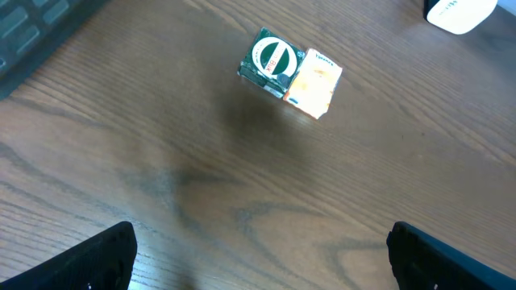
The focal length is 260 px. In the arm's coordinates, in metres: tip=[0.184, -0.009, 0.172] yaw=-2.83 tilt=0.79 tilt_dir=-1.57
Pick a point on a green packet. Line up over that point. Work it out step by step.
Green packet: at (272, 60)
Where the gripper would land: (204, 227)
Error right in the picture ≈ 0.064 m
Error up in the picture ≈ 0.188 m
Picture right, in the arm's axes = (cos(yaw), sin(yaw)) = (cos(-2.83), sin(-2.83)) = (-0.952, -0.307)
Picture up, in the arm's axes = (-sin(yaw), cos(yaw)) = (0.307, -0.952)
Move = error right * picture right + error up * picture up = 0.064 * (-0.952, -0.307) + 0.188 * (0.307, -0.952) = (-0.003, -0.199) m
Target = tip + move = (0.184, -0.009) + (-0.003, -0.199) = (0.181, -0.208) m
Length of the move = sqrt((-0.003)^2 + (-0.199)^2) = 0.199 m
Lined up before the move (within 0.02 m)? 0.199 >= 0.02, so no
